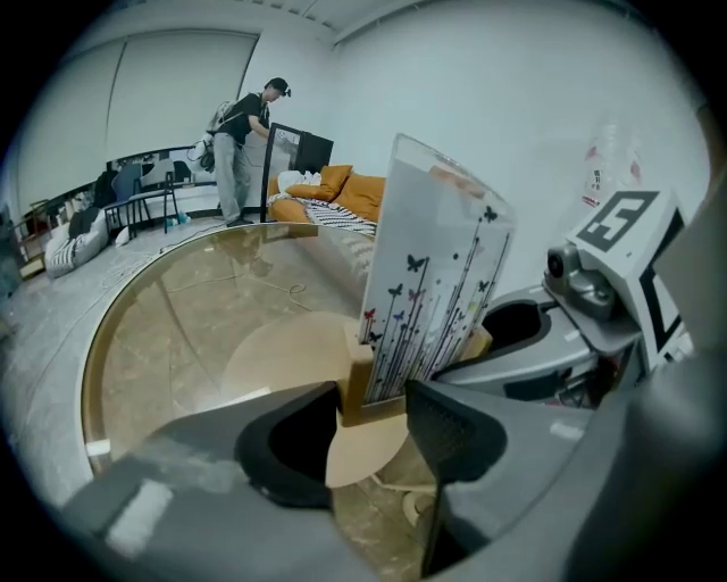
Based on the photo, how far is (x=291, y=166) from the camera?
145.7cm

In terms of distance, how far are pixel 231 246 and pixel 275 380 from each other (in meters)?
0.30

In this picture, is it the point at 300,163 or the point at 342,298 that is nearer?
the point at 342,298

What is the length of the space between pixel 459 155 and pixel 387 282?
1.17m

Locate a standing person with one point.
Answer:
(243, 136)

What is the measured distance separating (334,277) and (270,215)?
1467 millimetres

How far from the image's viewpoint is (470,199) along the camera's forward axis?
61 millimetres

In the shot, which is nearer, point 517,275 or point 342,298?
point 342,298

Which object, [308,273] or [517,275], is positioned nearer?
[308,273]

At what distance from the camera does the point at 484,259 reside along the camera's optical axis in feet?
0.24

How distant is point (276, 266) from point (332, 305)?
205 mm

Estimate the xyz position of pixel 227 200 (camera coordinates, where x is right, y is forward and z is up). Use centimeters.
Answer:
(-138.1, 129.2, 91.8)

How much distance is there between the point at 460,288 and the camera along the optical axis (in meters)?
0.07

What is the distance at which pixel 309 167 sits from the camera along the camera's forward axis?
1527 mm

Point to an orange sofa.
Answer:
(340,188)

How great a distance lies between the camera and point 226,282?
293mm

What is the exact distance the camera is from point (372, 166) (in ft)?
4.04

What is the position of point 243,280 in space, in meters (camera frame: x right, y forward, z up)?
(-0.275, 0.331, 0.029)

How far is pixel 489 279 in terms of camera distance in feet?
0.26
